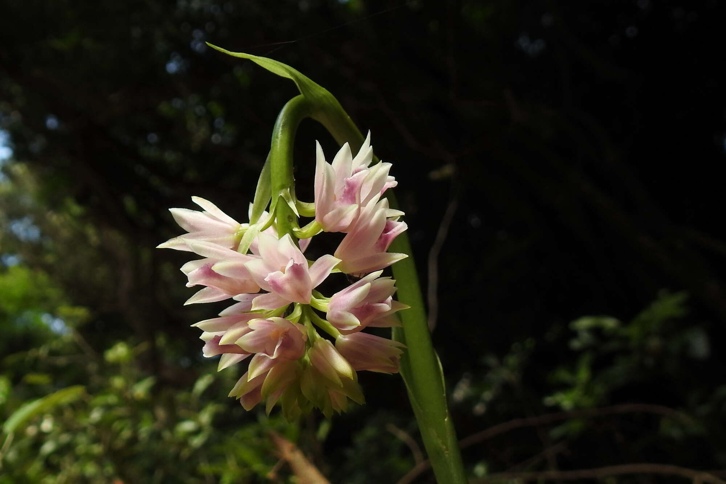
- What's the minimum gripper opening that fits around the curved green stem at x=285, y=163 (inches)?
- ~0.3 inches
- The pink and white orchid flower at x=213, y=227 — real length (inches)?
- ~1.6 inches
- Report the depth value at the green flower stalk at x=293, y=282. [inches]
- ~8.0 inches
